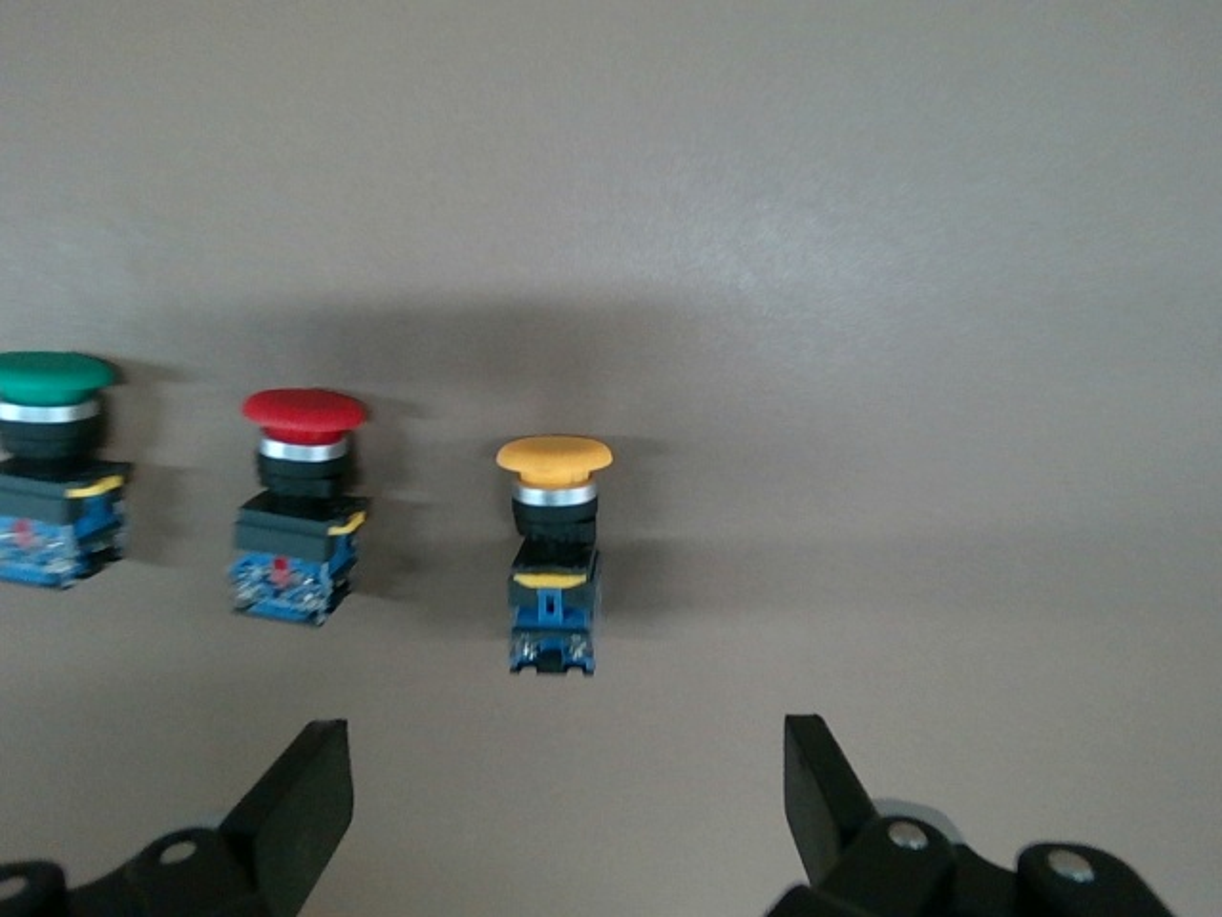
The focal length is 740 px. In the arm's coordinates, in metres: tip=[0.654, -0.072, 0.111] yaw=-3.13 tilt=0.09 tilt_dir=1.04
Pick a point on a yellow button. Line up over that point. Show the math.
Yellow button: pixel (545, 459)
Spot straight below the gripper: (592, 587)
Offset right in the image ≈ -0.015 m
Offset up in the image ≈ 0.044 m
Image right, in the arm's axes = (cos(yaw), sin(yaw)) = (cos(-3.13), sin(-3.13)) = (-1.000, -0.012)
Image up, in the arm's axes = (-sin(yaw), cos(yaw)) = (0.012, -1.000)
Move = offset right × image right + offset up × image up = -0.015 × (-1.000, -0.012) + 0.044 × (0.012, -1.000) = (0.016, -0.044) m
Goal = tip + move = (0.654, -0.072) + (0.016, -0.044) = (0.670, -0.116) m
Length of the move = √(0.016² + (-0.044)²) = 0.047 m
Lined up before the move (within 0.02 m)? 0.047 ≥ 0.02, so no
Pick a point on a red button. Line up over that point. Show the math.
Red button: pixel (294, 415)
Spot straight below the gripper: (592, 587)
Offset right in the image ≈ -0.097 m
Offset up in the image ≈ 0.060 m
Image right, in the arm's axes = (cos(yaw), sin(yaw)) = (cos(-3.13), sin(-3.13)) = (-1.000, -0.012)
Image up, in the arm's axes = (-sin(yaw), cos(yaw)) = (0.012, -1.000)
Move = offset right × image right + offset up × image up = -0.097 × (-1.000, -0.012) + 0.060 × (0.012, -1.000) = (0.098, -0.059) m
Goal = tip + move = (0.654, -0.072) + (0.098, -0.059) = (0.752, -0.131) m
Length of the move = √(0.098² + (-0.059)²) = 0.114 m
Lined up before the move (within 0.02 m)? 0.114 ≥ 0.02, so no
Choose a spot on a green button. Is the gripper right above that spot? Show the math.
Green button: pixel (35, 377)
Spot straight below the gripper: (592, 587)
Offset right in the image ≈ -0.183 m
Offset up in the image ≈ 0.074 m
Image right, in the arm's axes = (cos(yaw), sin(yaw)) = (cos(-3.13), sin(-3.13)) = (-1.000, -0.012)
Image up, in the arm's axes = (-sin(yaw), cos(yaw)) = (0.012, -1.000)
Move = offset right × image right + offset up × image up = -0.183 × (-1.000, -0.012) + 0.074 × (0.012, -1.000) = (0.184, -0.072) m
Goal = tip + move = (0.654, -0.072) + (0.184, -0.072) = (0.838, -0.144) m
Length of the move = √(0.184² + (-0.072)²) = 0.198 m
Lined up (within 0.02 m)? 0.198 ≥ 0.02, so no
